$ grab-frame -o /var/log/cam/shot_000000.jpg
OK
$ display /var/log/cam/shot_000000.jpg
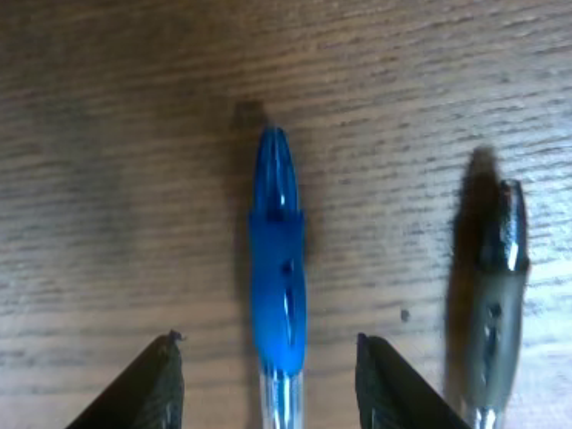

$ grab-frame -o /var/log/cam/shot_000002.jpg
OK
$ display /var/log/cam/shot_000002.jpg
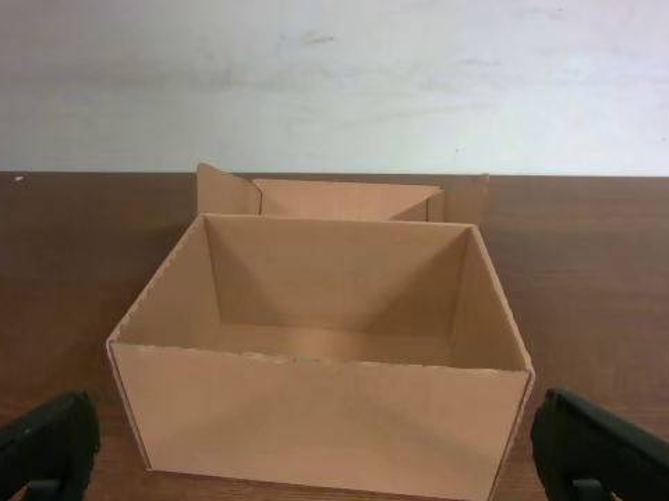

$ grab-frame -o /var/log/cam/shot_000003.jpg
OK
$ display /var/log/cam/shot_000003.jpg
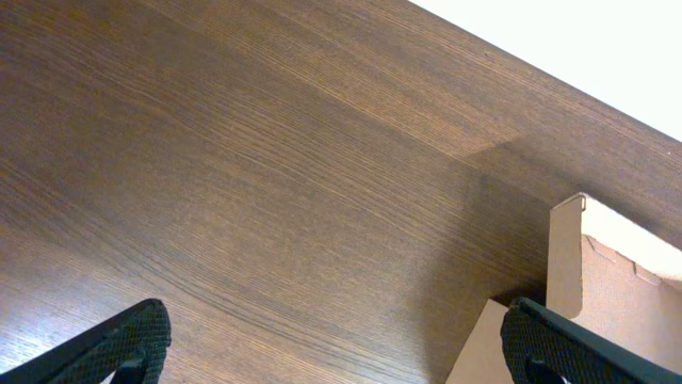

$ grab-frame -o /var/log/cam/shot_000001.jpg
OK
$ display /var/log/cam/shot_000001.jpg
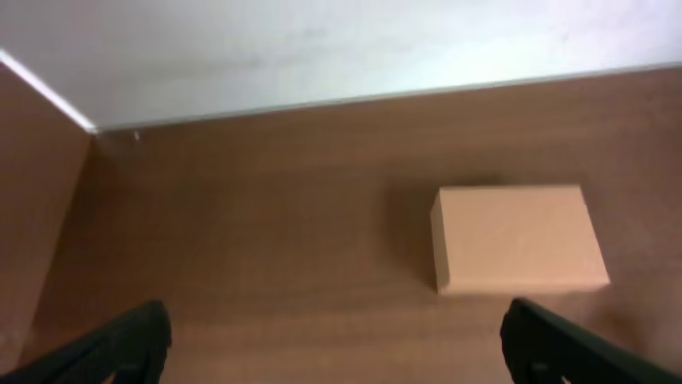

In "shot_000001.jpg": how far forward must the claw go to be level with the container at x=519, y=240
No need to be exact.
approx. 32 cm
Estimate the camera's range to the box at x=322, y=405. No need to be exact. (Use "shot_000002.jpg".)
approx. 22 cm
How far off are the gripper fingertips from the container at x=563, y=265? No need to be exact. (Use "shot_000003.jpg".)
approx. 31 cm
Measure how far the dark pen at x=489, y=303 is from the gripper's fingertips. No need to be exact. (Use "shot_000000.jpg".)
approx. 5 cm
